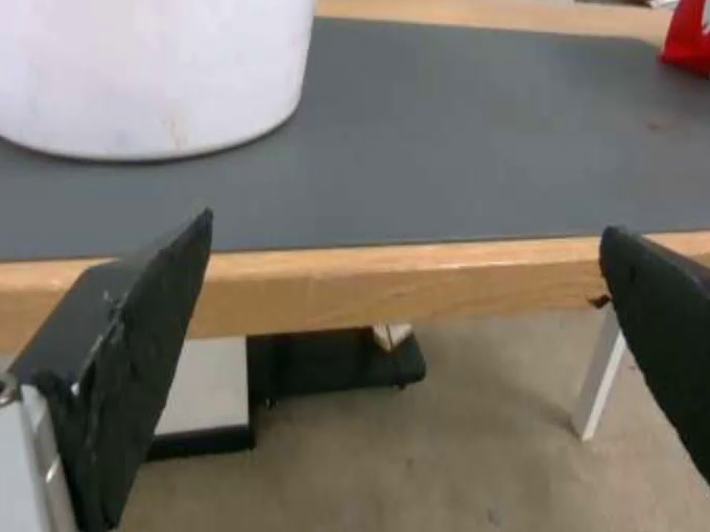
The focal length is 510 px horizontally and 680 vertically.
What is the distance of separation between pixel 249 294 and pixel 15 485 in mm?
167

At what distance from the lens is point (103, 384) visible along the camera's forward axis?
0.084 meters

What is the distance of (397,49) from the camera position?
495 mm

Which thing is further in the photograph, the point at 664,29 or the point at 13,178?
the point at 664,29

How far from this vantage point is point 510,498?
3.622ft

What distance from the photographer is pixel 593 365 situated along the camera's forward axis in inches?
48.37

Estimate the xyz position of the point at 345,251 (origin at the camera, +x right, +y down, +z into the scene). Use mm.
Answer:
(-5, -5, 244)

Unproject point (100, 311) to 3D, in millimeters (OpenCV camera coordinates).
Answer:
(-44, 6, 90)

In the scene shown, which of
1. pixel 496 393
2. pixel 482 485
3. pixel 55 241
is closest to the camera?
pixel 55 241

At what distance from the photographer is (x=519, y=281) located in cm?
26.0

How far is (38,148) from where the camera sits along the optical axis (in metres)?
0.265

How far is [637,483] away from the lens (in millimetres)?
1163

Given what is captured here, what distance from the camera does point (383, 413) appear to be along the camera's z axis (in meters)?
1.243

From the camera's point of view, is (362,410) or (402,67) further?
(362,410)

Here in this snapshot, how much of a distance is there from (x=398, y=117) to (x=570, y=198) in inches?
5.01

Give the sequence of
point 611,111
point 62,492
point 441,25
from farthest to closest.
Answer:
point 441,25
point 611,111
point 62,492

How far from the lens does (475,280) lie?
0.255 m

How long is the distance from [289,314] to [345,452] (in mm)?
956

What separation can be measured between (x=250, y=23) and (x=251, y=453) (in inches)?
38.10

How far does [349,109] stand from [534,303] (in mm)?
170

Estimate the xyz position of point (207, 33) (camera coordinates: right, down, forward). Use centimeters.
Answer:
(-7.4, -8.8, 25.5)

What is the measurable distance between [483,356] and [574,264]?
1.220 metres

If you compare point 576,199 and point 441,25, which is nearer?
point 576,199
